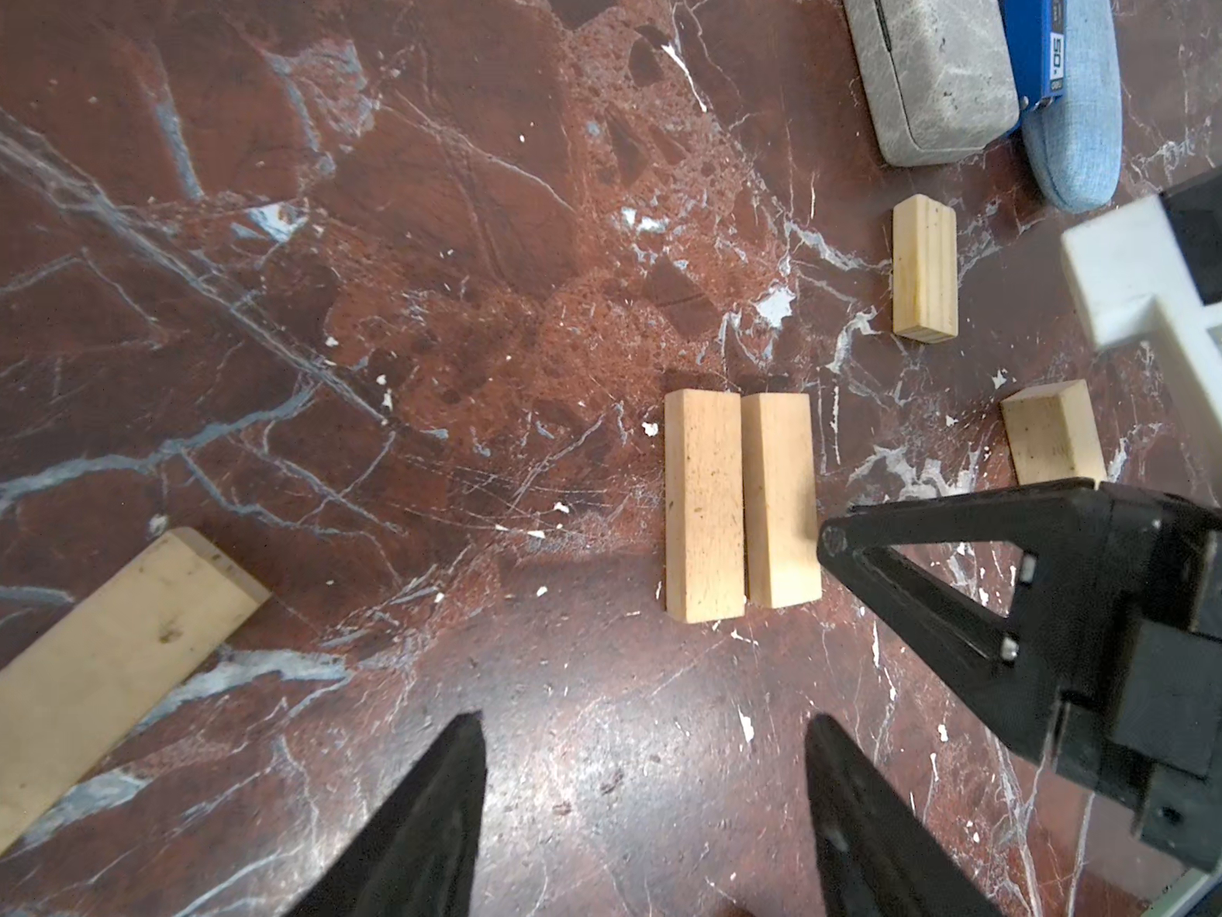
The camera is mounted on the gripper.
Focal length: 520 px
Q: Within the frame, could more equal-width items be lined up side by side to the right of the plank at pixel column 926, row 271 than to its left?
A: no
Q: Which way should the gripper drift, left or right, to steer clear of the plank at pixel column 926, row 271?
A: left
